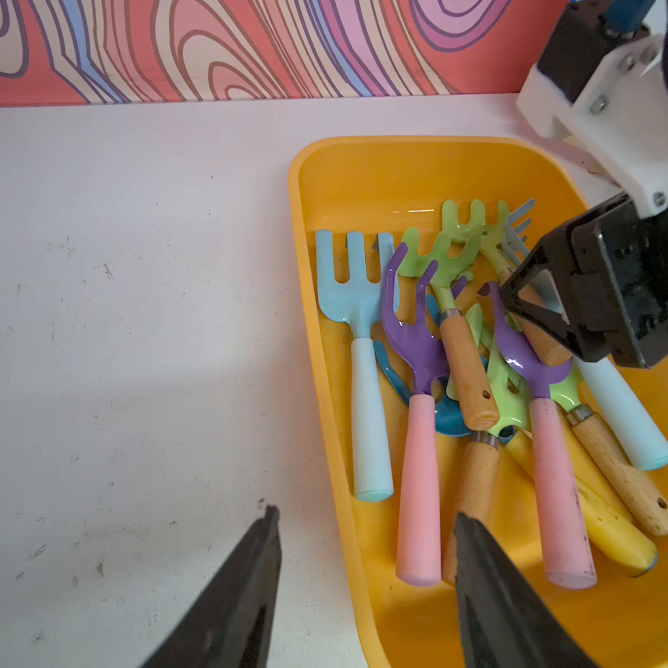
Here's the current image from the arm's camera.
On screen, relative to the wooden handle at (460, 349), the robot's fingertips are lower.
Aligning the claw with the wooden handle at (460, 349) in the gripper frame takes 7 cm to the right and 5 cm down.
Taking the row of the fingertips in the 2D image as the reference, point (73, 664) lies below it.
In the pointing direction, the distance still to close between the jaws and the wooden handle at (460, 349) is 17 cm.
